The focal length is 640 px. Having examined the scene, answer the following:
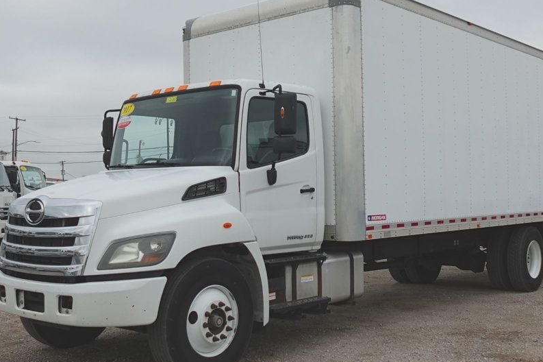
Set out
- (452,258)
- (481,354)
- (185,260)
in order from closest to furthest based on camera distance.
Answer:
1. (185,260)
2. (481,354)
3. (452,258)

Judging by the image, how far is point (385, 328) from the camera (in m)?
7.67

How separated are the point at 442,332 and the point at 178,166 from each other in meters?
3.69

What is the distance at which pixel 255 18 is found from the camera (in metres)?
7.50

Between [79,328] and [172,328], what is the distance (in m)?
1.66

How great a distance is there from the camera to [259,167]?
20.0 feet

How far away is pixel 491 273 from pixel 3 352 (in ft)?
23.9

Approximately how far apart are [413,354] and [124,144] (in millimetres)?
3635

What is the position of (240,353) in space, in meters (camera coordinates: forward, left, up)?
(5.67, 0.28, -1.53)

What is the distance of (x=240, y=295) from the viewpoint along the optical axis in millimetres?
5653

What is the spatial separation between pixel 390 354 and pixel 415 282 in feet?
17.7

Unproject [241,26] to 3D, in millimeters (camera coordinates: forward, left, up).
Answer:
(7672, 362, 1858)

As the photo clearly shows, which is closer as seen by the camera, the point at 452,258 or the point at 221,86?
the point at 221,86

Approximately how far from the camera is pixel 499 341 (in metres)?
6.88

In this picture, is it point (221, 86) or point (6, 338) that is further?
point (6, 338)

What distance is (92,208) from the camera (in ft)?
16.4

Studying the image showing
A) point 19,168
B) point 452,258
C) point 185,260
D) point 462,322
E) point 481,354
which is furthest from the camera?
point 19,168

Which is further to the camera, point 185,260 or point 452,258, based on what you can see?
point 452,258

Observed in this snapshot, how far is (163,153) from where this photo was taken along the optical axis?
6.19 meters

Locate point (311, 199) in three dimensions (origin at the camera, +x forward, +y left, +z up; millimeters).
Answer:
(6616, -420, -188)

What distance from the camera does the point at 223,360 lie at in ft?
18.1

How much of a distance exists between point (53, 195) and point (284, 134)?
2079 millimetres

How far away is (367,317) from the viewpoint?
27.5 feet
